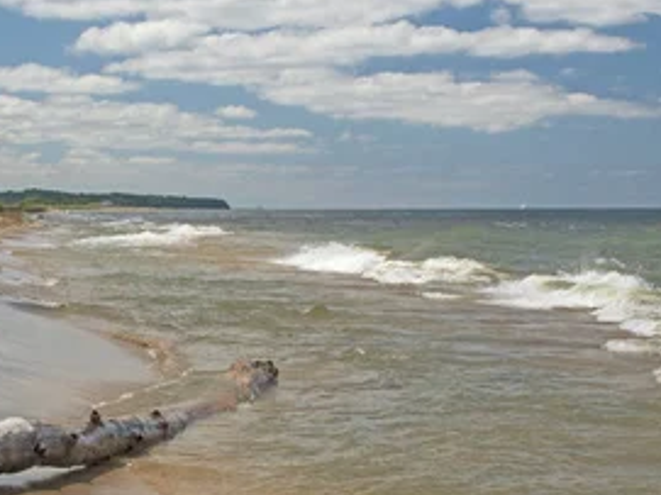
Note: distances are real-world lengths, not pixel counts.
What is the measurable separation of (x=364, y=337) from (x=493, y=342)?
2.18 m

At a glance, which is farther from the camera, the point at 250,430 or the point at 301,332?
the point at 301,332

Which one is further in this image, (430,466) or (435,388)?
(435,388)

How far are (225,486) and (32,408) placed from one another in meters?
3.23

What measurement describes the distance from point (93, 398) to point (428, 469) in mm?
4675

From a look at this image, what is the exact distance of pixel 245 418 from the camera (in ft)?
38.3

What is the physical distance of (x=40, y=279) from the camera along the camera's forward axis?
97.8 feet

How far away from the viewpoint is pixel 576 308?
84.6 ft

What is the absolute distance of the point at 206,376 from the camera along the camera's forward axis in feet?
46.2

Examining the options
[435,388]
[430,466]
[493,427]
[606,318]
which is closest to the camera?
[430,466]

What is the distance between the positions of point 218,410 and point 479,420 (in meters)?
2.85

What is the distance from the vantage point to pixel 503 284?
1290 inches

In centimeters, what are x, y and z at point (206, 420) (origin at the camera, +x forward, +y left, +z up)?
(1143, 135, -188)

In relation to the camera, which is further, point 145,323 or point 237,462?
point 145,323

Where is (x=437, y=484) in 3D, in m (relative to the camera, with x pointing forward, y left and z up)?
(8.87, -0.88, -1.96)

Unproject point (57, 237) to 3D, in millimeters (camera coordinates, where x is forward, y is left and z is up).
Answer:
(63050, 16473, 645)

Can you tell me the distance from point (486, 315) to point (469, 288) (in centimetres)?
811

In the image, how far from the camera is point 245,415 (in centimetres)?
1180

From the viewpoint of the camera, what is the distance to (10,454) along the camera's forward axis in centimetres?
789

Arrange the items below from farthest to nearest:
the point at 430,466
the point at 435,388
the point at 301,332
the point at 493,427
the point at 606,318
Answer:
the point at 606,318
the point at 301,332
the point at 435,388
the point at 493,427
the point at 430,466

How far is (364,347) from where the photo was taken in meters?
17.3

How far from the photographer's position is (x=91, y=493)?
8.28 m

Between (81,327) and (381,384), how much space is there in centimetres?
738
